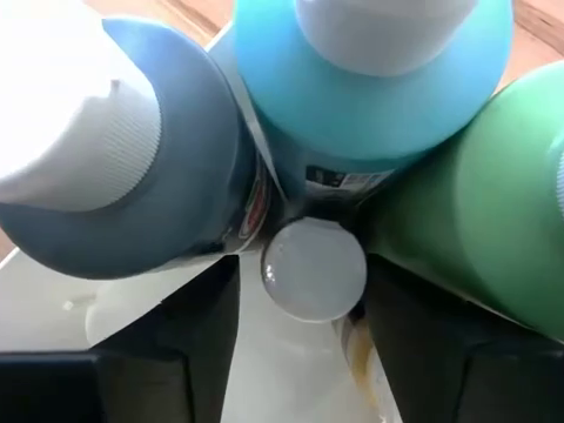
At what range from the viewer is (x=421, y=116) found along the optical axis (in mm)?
63

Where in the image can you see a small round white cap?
(309, 273)

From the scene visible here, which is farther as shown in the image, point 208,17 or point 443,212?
point 208,17

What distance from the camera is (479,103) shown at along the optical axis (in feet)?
0.210

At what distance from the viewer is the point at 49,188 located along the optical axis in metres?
0.045

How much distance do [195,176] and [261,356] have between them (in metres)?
0.153

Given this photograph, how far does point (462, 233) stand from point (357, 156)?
2.1 centimetres

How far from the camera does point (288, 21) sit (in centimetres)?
6.0

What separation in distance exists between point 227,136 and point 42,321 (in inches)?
5.81

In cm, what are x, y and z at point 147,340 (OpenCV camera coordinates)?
(-2.1, 2.0, 6.0)

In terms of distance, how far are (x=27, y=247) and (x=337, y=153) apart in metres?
0.056

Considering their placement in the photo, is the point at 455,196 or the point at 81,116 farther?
the point at 455,196

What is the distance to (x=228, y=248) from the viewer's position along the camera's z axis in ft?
0.337

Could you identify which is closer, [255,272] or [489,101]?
[489,101]

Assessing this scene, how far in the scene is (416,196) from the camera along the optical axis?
0.273ft

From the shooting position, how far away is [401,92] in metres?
0.060

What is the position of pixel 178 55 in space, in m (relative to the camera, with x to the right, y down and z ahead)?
(-0.019, -0.028, 0.068)

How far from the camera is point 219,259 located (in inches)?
4.09
